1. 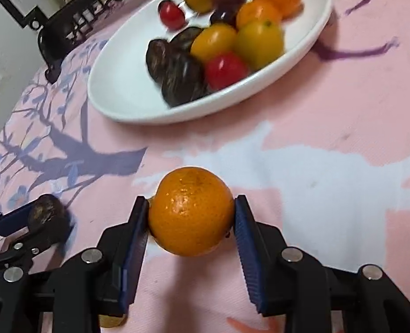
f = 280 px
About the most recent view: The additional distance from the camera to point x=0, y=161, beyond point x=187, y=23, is 0.076 m.
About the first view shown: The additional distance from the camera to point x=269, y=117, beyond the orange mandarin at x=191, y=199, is 0.067 m.
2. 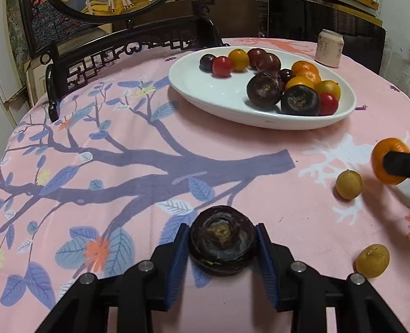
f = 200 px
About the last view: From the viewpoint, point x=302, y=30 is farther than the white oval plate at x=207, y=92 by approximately 1.570 m.
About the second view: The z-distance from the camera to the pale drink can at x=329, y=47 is 0.345 m.
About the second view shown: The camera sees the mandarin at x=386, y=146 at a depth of 0.114 m.
